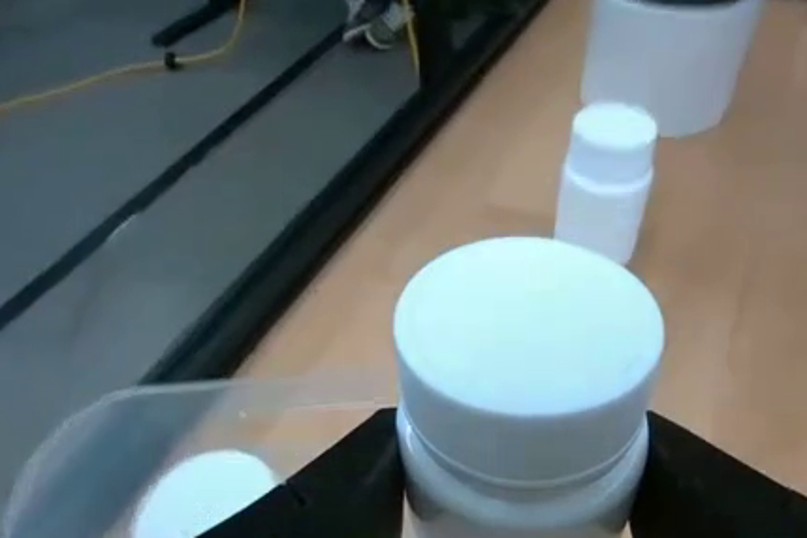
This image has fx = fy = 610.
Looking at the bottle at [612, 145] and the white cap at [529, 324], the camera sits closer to the white cap.
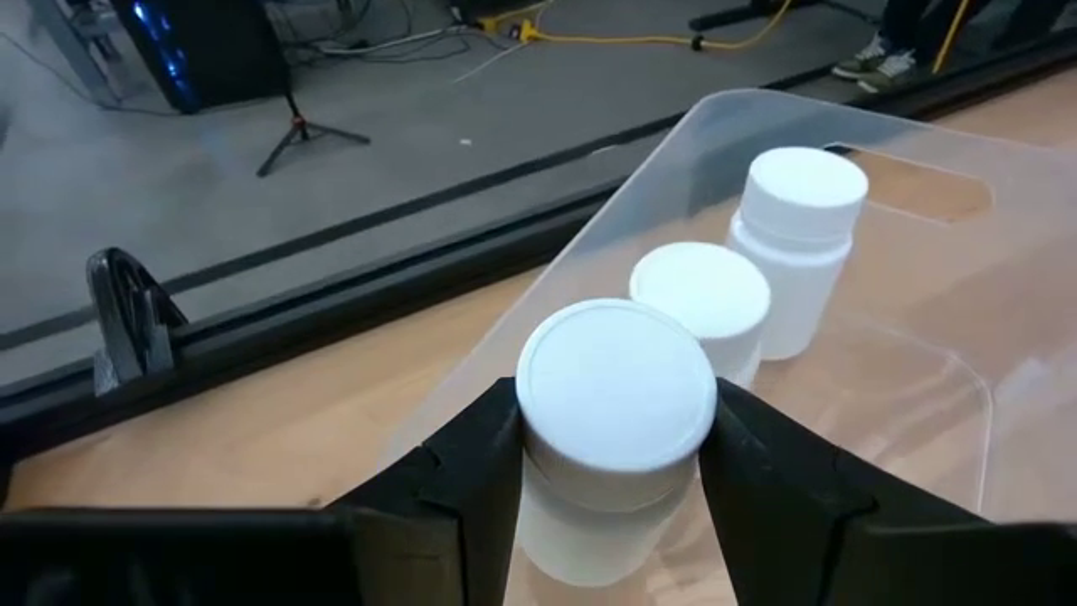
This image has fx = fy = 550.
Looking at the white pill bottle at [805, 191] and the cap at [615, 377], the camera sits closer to the cap.
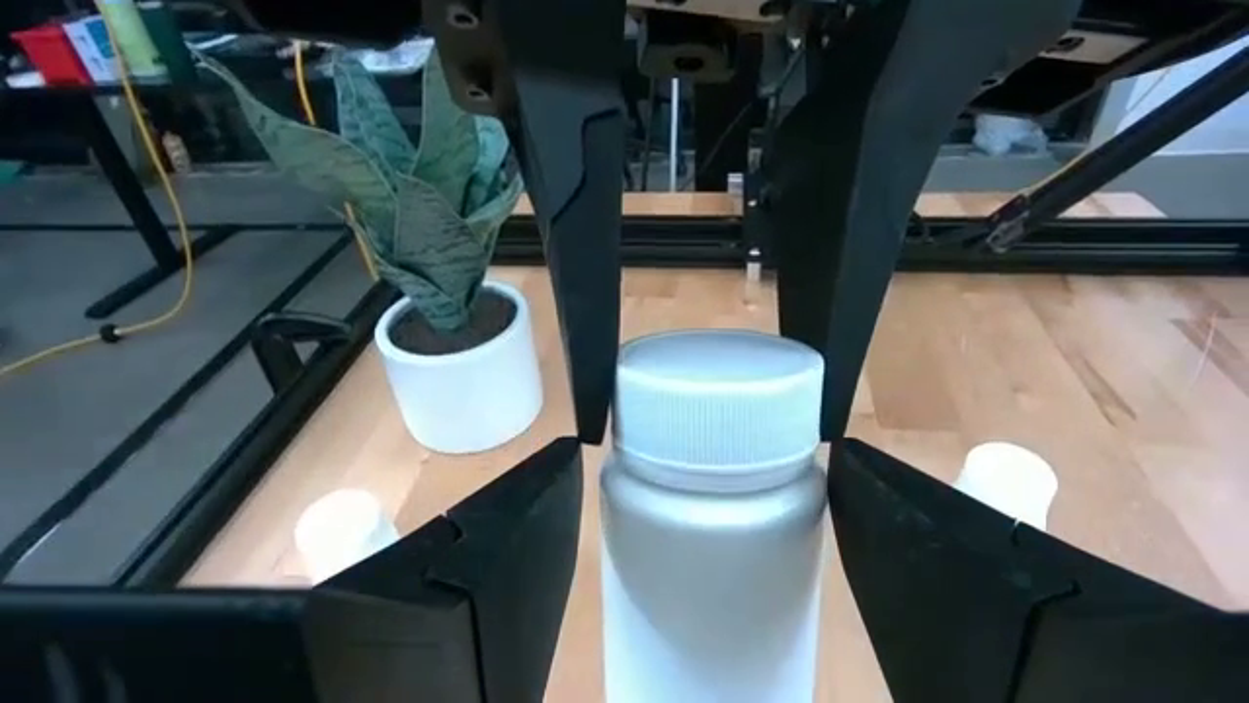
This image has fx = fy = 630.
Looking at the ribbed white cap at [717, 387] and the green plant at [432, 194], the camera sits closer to the ribbed white cap.
